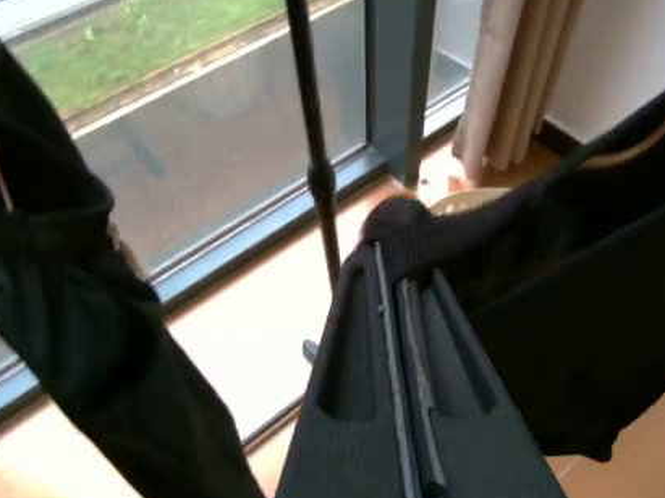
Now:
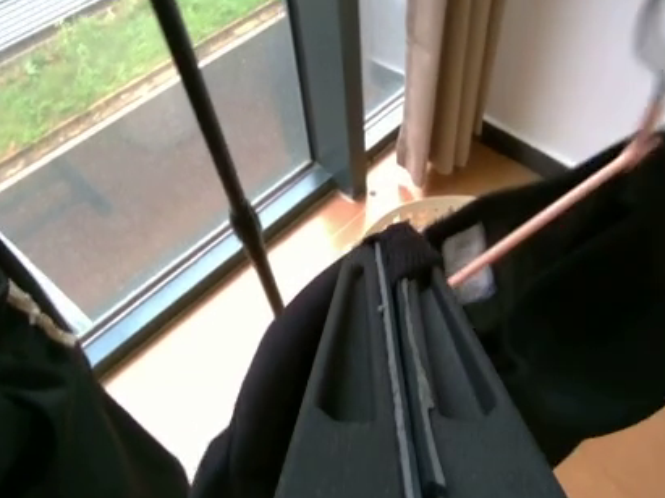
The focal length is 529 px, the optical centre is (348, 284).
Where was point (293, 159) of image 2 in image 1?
[348, 140]
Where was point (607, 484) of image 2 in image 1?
[635, 495]
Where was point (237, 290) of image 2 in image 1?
[284, 259]
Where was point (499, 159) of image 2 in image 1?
[552, 159]
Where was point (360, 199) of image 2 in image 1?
[410, 186]
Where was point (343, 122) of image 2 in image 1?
[406, 104]
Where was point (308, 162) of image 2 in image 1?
[362, 144]
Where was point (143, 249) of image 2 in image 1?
[195, 212]
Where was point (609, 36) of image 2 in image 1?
out of view
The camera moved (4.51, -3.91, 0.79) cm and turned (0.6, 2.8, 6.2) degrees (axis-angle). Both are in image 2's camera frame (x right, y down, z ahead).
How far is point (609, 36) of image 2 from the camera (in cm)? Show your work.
In image 1: out of view, so can't triangulate
Depth by eye ≈ 125.5 cm
